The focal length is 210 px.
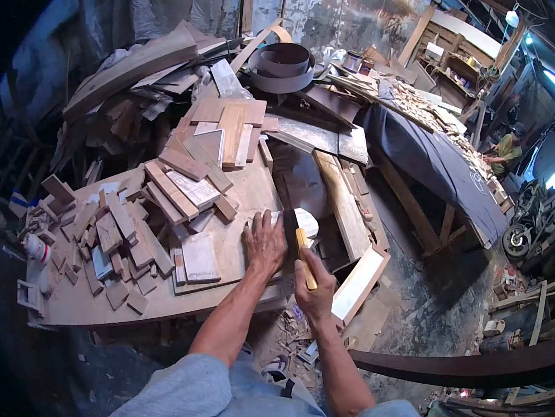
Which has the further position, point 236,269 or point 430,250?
point 430,250

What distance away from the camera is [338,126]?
47.67 inches

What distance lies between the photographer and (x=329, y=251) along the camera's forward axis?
5.021ft

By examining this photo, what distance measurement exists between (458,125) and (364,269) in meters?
2.465

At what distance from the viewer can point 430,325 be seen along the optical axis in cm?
124.3

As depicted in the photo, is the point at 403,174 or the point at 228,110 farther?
the point at 403,174

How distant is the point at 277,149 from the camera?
1.450 m

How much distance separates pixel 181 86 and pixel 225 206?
0.716m

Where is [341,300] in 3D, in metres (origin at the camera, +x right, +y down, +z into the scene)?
(0.336, 0.496, 1.041)

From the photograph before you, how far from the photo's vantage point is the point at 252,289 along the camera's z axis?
0.383 m

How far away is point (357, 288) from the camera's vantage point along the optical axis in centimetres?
106.8

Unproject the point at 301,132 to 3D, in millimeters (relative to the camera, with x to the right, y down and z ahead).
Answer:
(124, -414, 1115)

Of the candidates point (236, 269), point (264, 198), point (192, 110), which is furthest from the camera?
point (192, 110)

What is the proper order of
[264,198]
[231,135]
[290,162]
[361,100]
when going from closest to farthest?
[264,198] < [231,135] < [290,162] < [361,100]

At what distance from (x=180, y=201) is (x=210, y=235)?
0.117m

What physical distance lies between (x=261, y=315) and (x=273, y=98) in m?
1.343

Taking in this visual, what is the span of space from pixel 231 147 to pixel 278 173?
69.6 cm

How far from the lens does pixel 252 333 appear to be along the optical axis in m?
1.258

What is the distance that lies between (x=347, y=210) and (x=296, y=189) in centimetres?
42.6

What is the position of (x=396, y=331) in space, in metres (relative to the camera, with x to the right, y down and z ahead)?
(0.880, 0.940, 1.231)

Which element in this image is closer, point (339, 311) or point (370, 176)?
point (339, 311)

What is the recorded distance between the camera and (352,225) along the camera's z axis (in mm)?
1370

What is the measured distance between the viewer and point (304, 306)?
1.157ft
